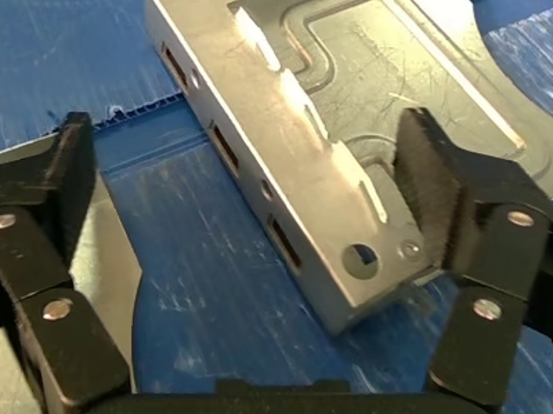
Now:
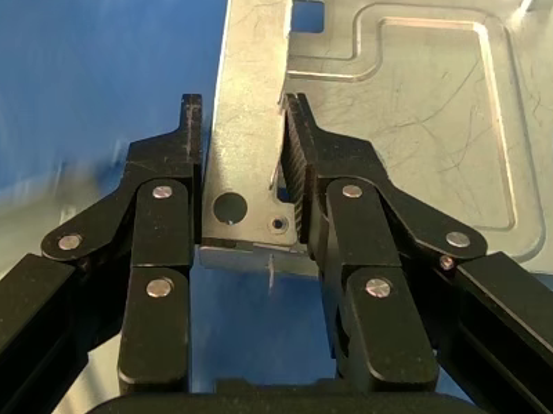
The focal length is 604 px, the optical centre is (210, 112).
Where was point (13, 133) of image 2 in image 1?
[2, 88]
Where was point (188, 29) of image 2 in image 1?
out of view
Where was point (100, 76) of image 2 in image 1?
[95, 33]
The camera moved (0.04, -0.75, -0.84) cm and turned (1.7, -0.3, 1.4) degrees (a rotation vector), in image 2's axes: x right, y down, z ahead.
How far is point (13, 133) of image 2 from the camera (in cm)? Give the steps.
In image 1: (2, 88)
Lens distortion: small
Corrected for the turn = (2, 88) rotated by (-1.7, 0.3, -1.4) degrees = (5, 111)
Parallax in y = 111 - 133 = -22 px
Pixels from centre = 111 - 112 = -1 px
Depth = (focal length * move down - pixels from centre * move ahead) / parallax = (604 * (-0.75) - (-1) * (-0.84)) / (-22) = (-453 - 0.84) / (-22) = -453.84 / (-22) = 20.6 cm
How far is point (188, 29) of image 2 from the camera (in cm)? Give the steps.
In image 1: out of view, so can't triangulate
Depth ~ 24.1 cm
